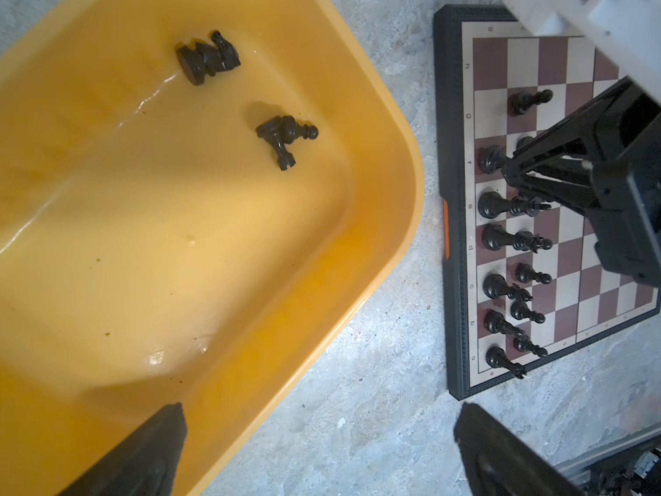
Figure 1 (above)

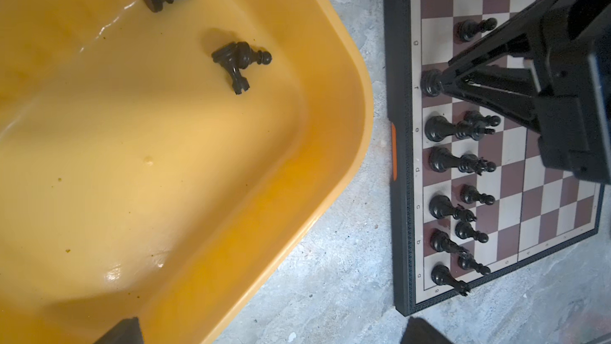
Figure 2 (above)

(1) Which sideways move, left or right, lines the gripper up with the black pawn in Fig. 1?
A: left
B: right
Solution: B: right
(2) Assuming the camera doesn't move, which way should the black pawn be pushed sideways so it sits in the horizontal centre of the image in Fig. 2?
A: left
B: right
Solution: A: left
